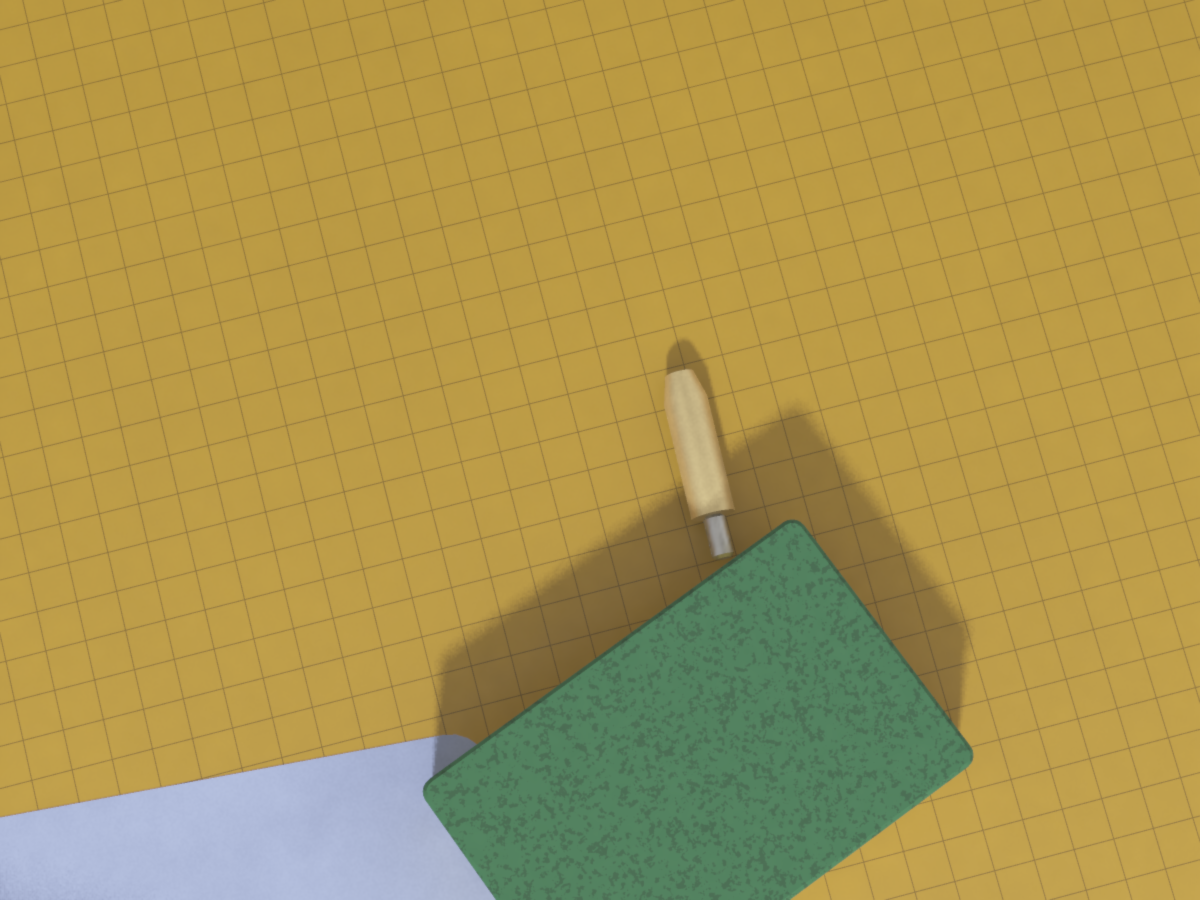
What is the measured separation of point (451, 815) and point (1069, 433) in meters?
0.18

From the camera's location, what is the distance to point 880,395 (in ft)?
2.10

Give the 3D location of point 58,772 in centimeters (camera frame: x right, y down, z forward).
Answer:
(-13.2, 7.9, 62.0)

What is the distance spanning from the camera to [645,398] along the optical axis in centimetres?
63.9

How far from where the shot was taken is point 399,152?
65.1cm

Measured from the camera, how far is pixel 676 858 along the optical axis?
58.5 cm

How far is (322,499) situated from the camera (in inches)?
24.94

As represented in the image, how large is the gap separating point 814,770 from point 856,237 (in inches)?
5.57

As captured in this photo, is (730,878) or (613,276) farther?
(613,276)

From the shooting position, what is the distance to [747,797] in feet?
1.93

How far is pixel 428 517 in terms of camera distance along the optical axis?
63.3 cm

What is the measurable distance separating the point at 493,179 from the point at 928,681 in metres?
0.17

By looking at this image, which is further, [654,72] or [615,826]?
[654,72]

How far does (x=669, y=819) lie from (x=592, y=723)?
2.8cm

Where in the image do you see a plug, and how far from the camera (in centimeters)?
(699, 458), 62.4 centimeters

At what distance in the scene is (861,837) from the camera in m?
0.59

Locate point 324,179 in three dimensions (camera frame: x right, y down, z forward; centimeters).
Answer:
(-7.0, -6.9, 65.0)
